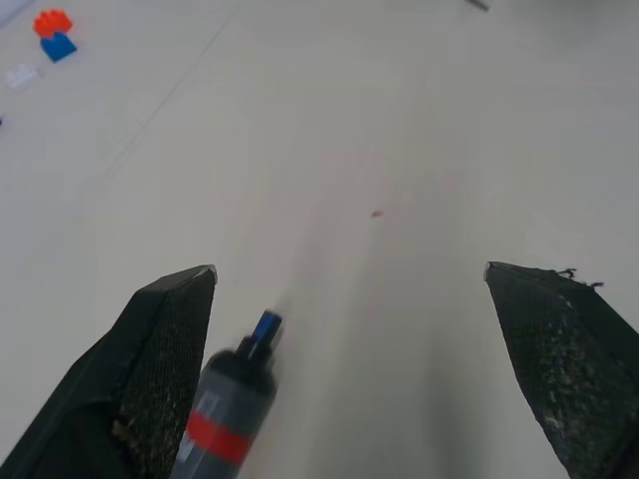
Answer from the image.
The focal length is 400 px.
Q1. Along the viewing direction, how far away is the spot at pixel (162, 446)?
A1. 6.7 cm

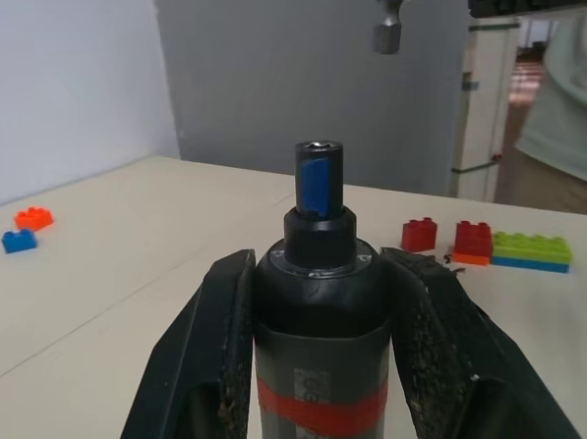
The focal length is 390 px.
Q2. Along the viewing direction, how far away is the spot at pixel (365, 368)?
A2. 8.4 cm

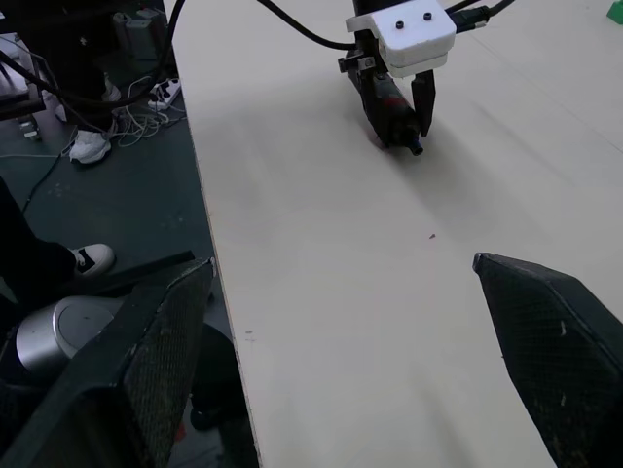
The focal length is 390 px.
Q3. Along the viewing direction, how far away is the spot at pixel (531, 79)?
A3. 41.4 cm

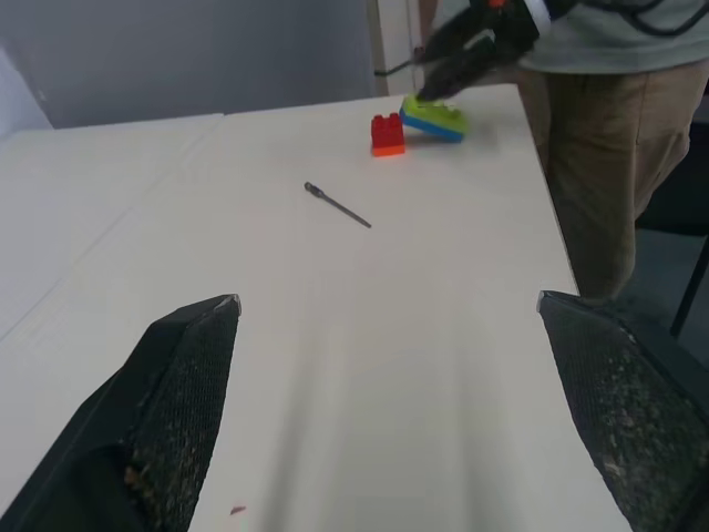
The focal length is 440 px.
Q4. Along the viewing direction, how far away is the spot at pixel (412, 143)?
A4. 46.2 cm

